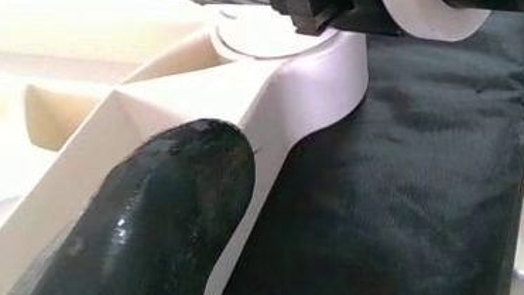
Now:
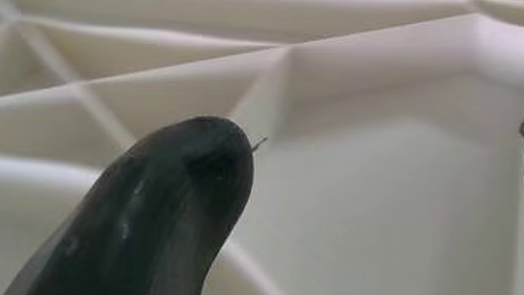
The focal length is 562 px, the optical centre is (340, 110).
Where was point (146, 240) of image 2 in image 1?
on the gripper
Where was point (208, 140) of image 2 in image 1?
on the gripper
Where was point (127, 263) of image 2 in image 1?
on the gripper
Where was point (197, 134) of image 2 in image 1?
on the gripper
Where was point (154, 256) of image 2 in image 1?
on the gripper
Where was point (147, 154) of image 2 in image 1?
on the gripper
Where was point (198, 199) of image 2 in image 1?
on the gripper
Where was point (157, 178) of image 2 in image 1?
on the gripper
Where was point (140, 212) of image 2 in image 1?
on the gripper
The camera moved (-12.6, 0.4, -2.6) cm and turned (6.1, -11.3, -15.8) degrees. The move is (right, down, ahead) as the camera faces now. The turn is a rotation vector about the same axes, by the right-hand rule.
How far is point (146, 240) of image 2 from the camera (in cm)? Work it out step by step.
Same point in image 1: it moves with the camera, so can't triangulate
Estimated depth ≈ 6.3 cm
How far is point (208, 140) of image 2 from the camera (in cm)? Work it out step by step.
Same point in image 1: it moves with the camera, so can't triangulate
Estimated depth ≈ 8.7 cm
